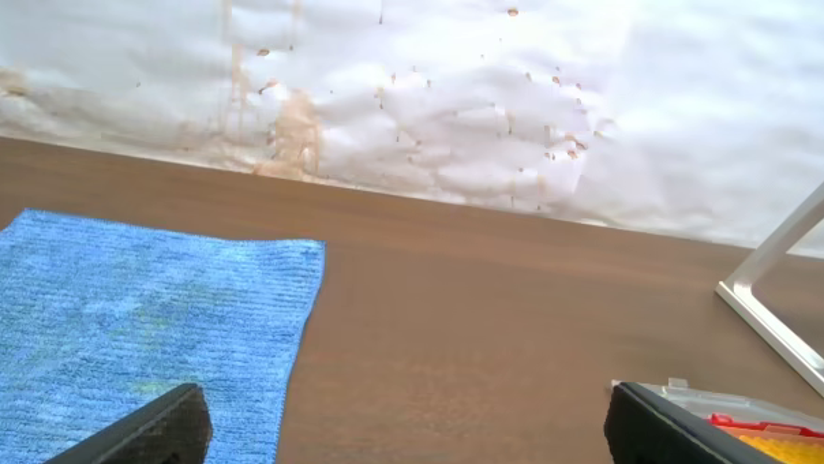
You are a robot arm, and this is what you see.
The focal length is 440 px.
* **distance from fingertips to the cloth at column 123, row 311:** 32.6 cm
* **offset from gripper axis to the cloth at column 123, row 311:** left 22.6 cm, down 12.4 cm
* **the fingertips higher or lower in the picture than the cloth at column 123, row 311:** lower
